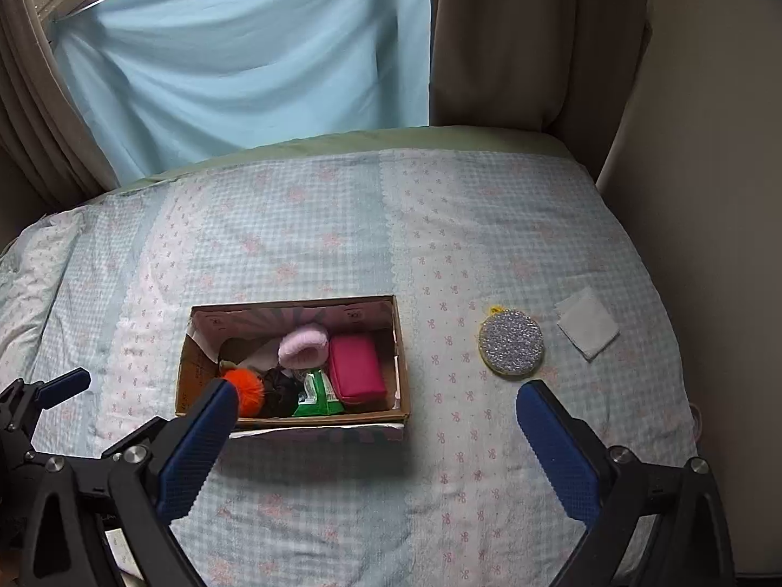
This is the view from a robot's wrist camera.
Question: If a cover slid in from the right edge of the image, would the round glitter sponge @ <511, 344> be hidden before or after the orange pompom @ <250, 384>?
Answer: before

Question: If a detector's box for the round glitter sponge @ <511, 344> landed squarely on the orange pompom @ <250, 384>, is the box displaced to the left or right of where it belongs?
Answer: left

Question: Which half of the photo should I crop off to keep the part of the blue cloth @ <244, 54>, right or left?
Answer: right

